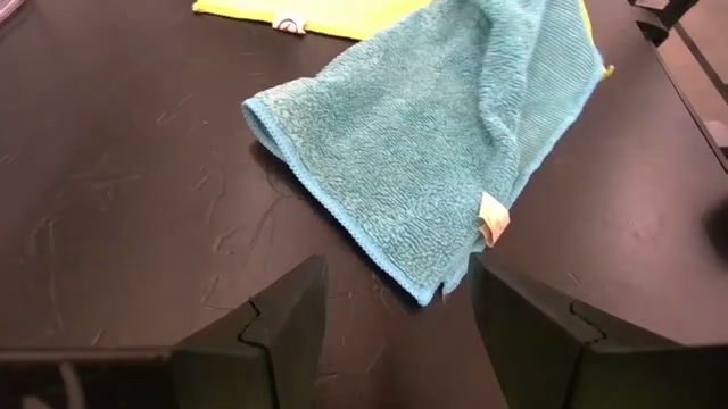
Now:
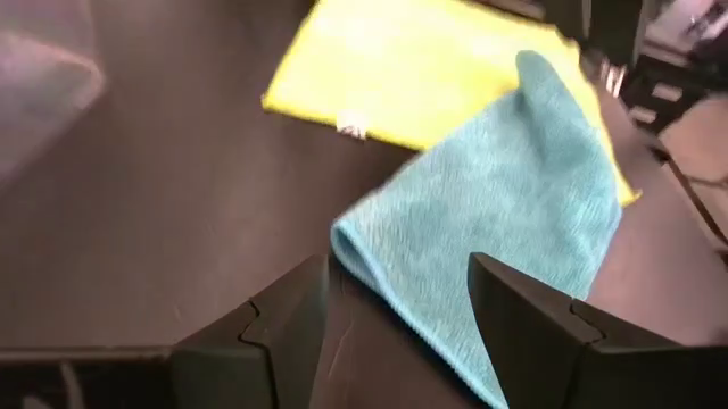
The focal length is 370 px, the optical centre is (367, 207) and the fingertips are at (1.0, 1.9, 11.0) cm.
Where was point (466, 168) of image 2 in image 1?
[405, 53]
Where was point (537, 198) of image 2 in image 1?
[477, 81]
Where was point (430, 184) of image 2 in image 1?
[360, 67]
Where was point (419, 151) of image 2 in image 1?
[361, 42]
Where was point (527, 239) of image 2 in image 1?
[463, 122]
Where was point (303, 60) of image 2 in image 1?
out of view
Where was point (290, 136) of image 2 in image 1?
[227, 36]
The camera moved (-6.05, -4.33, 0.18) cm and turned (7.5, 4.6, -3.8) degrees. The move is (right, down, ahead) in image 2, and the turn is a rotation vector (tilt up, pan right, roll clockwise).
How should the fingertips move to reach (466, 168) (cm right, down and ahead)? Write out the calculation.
Same point in image 1: (405, 53)
Lens distortion: small
Without the rotation = (405, 53) rotated by (-7.5, -4.6, 3.8) degrees = (382, 110)
Parallax in x = 382 - 466 = -84 px
Pixels from centre = 382 - 367 = 15 px
Depth = (focal length · move right - pixels from centre · move ahead) / parallax = (370 · (-6.05) - 15 · 0.18) / (-84) = (-2238.5 - 2.7) / (-84) = -2241.2 / (-84) = 26.7 cm
Right of the camera = (x - centre x) · depth / focal length = (466 - 367) · 26.7 / 370 = 7.1 cm
Down from the camera = (y - centre y) · depth / focal length = (168 - 207) · 26.7 / 370 = -2.8 cm
From the fingertips = (right, down, depth) - fingertips = (7.1, -2.8, 26.7) - (1.0, 1.9, 11.0) = (6.1, -4.7, 15.7) cm
Is that point where the fingertips would close? no
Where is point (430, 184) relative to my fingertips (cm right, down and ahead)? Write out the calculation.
Same point in image 1: (360, 67)
Lens distortion: small
Without the rotation = (360, 67) rotated by (-7.5, -4.6, 3.8) degrees = (338, 119)
Parallax in x = 338 - 430 = -92 px
Pixels from centre = 338 - 367 = -29 px
Depth = (focal length · move right - pixels from centre · move ahead) / parallax = (370 · (-6.05) - (-29) · 0.18) / (-92) = (-2238.5 - (-5.22)) / (-92) = -2233.28 / (-92) = 24.3 cm
Right of the camera = (x - centre x) · depth / focal length = (430 - 367) · 24.3 / 370 = 4.1 cm
Down from the camera = (y - centre y) · depth / focal length = (184 - 207) · 24.3 / 370 = -1.5 cm
From the fingertips = (right, down, depth) - fingertips = (4.1, -1.5, 24.3) - (1.0, 1.9, 11.0) = (3.1, -3.4, 13.3) cm
Is that point where the fingertips would close? no
